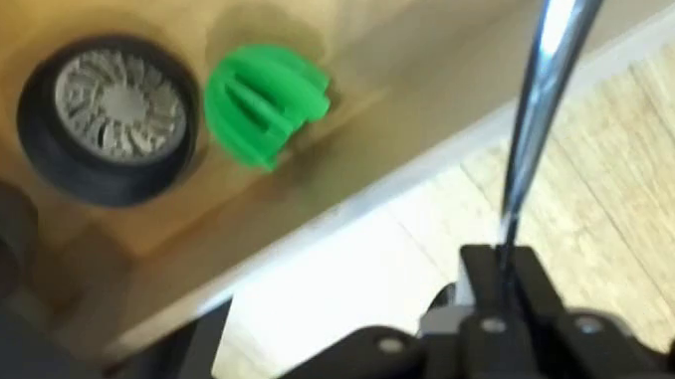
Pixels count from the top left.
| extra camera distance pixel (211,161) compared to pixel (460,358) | 11.1 in |
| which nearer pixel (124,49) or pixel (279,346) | Pixel (124,49) |
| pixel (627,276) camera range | 45.8 in |
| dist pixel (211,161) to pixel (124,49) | 2.9 in |
